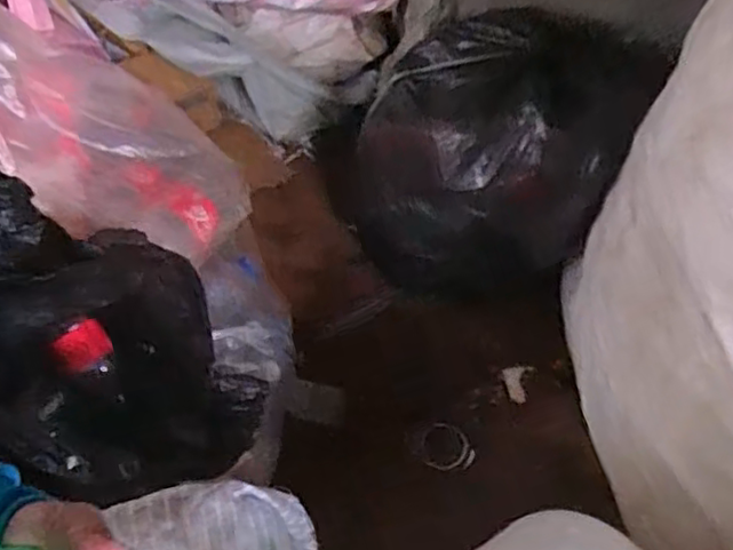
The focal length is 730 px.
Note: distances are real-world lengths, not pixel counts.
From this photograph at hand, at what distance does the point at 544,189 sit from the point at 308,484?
1.873 ft

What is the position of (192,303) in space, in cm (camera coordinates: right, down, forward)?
(-20.7, 3.4, 84.3)

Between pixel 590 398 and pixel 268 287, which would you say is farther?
pixel 268 287

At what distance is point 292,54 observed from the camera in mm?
1343

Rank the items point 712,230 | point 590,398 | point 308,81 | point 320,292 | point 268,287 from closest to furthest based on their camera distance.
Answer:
1. point 712,230
2. point 590,398
3. point 268,287
4. point 320,292
5. point 308,81

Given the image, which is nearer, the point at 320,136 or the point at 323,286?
the point at 323,286

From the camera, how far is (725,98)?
2.235 ft

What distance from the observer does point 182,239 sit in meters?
0.948

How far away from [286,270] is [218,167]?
29.9 cm

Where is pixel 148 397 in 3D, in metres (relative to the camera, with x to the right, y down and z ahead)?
(-0.266, 0.148, 0.851)

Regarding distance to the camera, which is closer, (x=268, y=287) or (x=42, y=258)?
(x=42, y=258)

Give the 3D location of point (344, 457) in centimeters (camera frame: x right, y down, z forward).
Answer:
(-3.6, 28.9, 113.1)

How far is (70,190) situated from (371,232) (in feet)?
1.637

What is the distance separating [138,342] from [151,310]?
44mm

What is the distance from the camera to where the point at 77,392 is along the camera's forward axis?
2.716 feet

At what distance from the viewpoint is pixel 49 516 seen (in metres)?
0.326

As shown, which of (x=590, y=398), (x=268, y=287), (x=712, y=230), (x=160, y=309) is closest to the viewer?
(x=712, y=230)

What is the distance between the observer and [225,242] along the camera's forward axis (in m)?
1.017

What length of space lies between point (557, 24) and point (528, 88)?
0.090m

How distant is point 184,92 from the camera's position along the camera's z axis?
1.238 metres

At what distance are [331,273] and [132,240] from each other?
506mm

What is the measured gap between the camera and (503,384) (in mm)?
1178

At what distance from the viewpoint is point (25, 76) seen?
33.31 inches
